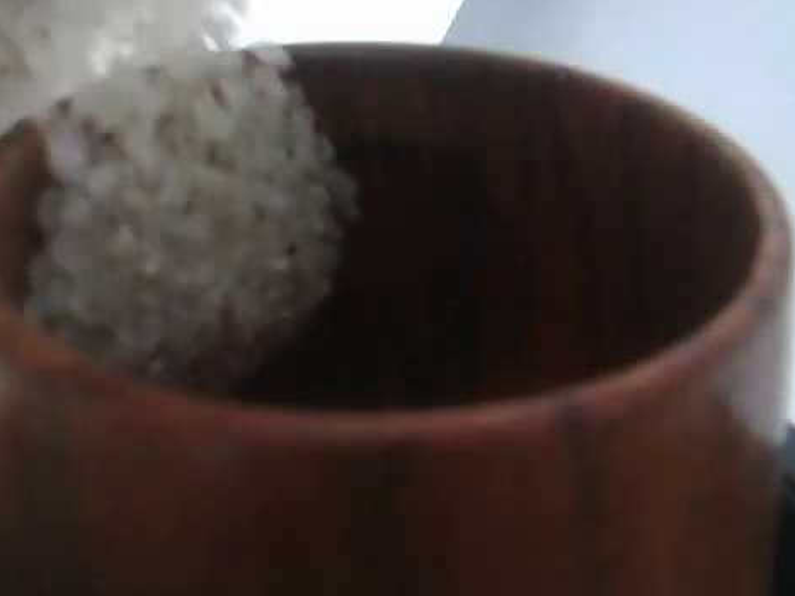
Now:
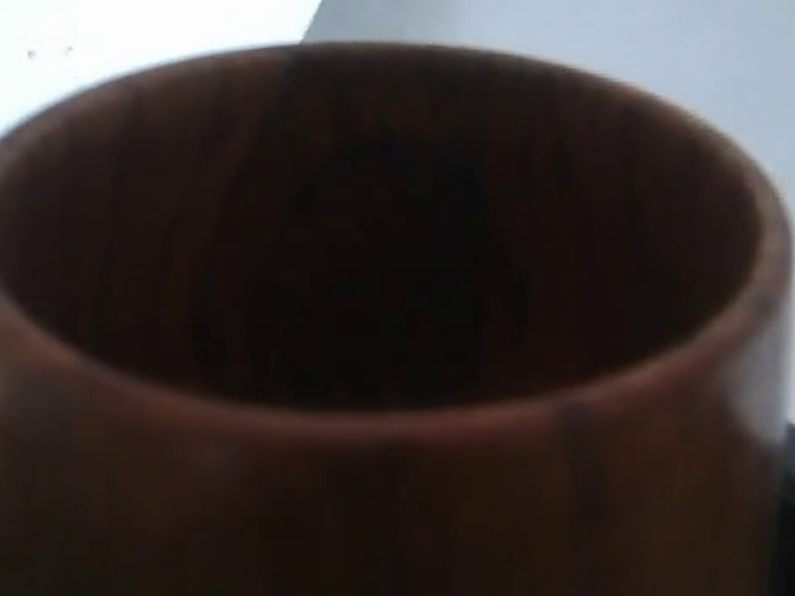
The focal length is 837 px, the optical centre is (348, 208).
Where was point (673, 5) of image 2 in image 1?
out of view
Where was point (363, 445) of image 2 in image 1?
on the gripper
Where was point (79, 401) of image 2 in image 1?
on the gripper
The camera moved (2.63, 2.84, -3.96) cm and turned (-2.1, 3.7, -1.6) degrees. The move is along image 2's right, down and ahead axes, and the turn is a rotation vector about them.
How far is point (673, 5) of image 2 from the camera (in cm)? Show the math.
In image 1: out of view, so can't triangulate
Estimated depth ≈ 36.4 cm
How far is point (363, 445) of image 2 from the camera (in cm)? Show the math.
In image 1: it moves with the camera, so can't triangulate
Estimated depth ≈ 5.3 cm
